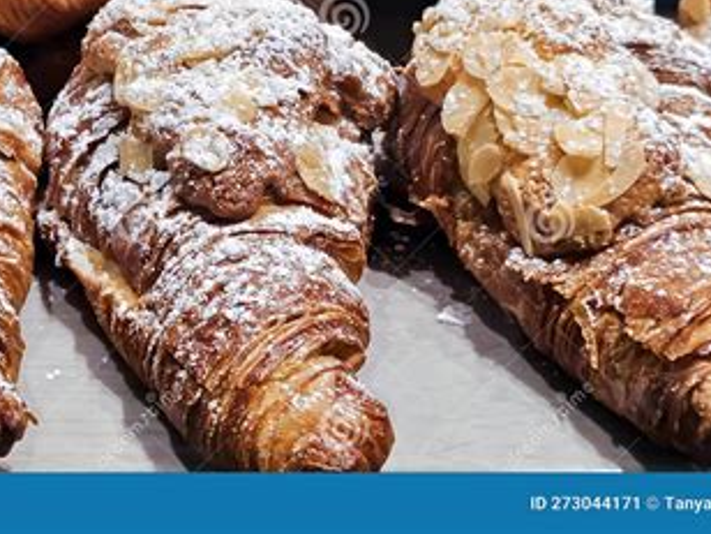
**Question:** Need the sliced almond flake at (319, 167)'s length. Answer in a sentence.
**Answer:** I make the sliced almond flake at (319, 167) about 1.9 cm.

**Question:** how wide would u say the sliced almond flake at (319, 167) is
Tell me briefly.
**Answer:** 1.0 cm or so.

**Question:** What is the distance between the camera and the sliced almond flake at (319, 167)? Tell me briefly.
**Answer:** Roughly 71.3 cm.

**Question:** Estimate the distance that separates the croissant at (229, 213) and the sliced almond flake at (319, 167). Tell me briefly.
**Answer:** Around 3.6 cm, point to point.

